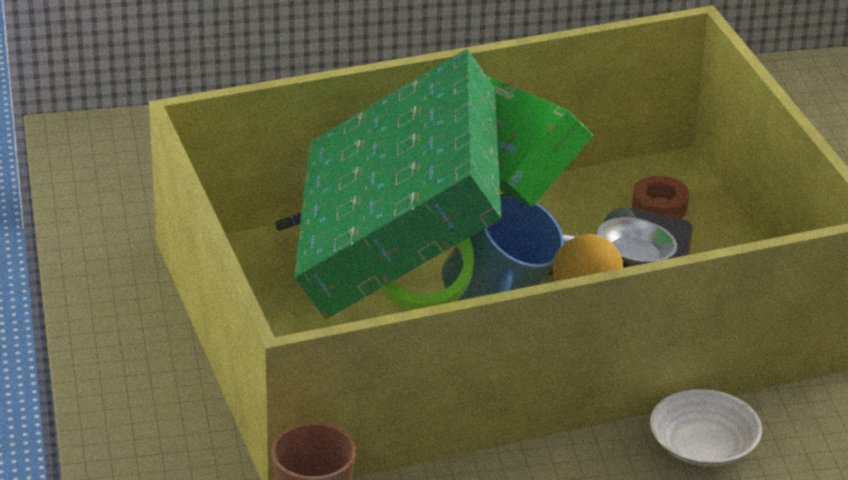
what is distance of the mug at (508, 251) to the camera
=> 2.49 m
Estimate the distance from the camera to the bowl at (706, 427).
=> 2.38 m
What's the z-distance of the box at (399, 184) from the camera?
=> 2.31 m
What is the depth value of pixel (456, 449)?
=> 2.34 m
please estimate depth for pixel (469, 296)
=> 2.43 m
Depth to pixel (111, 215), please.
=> 2.63 m
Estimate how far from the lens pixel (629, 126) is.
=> 2.70 m
